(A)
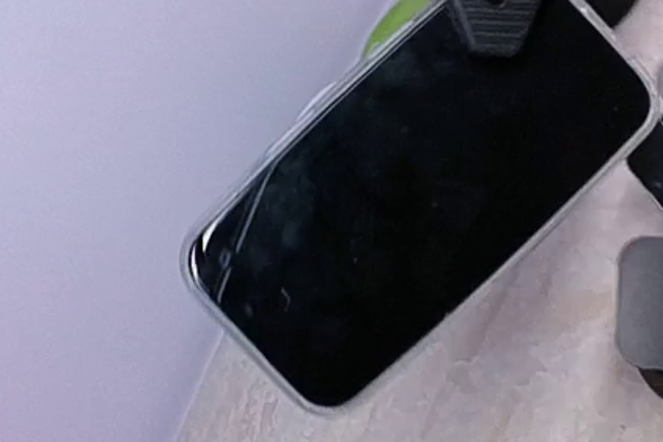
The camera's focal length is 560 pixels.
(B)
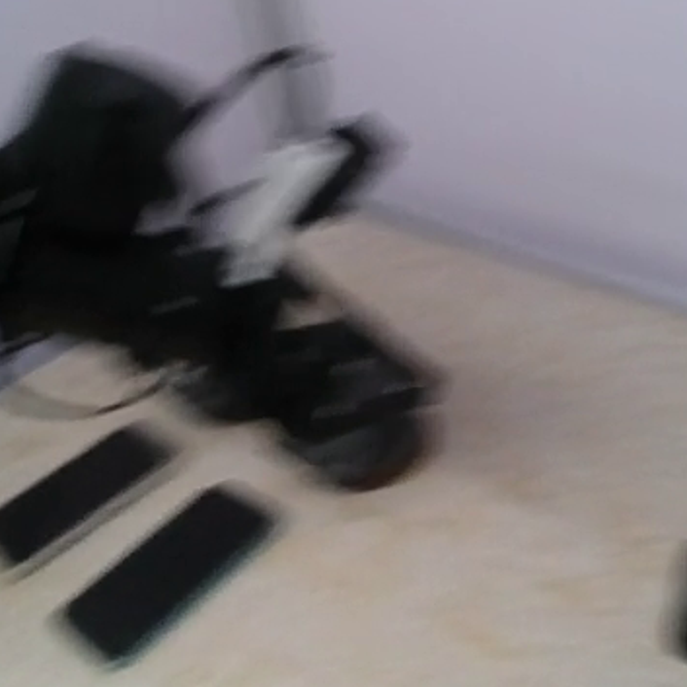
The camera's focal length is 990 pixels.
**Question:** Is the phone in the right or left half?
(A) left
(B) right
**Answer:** A

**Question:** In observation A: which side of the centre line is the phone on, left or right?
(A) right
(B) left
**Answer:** A

